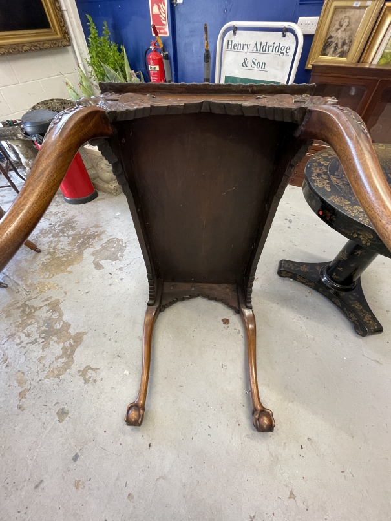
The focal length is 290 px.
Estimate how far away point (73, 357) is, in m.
1.280
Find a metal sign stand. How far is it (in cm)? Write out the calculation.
Position in the image: (258, 53)
Edges: (216, 59), (302, 47)
Apparent size = √((302 - 216)² + (59 - 47)²) = 87 px
Physical size ≈ 53.0 cm
Distance = focal length × physical size / apparent size = 290 × 53.0 / 87 = 176.7 cm
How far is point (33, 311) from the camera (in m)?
1.446
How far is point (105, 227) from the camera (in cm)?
190.3
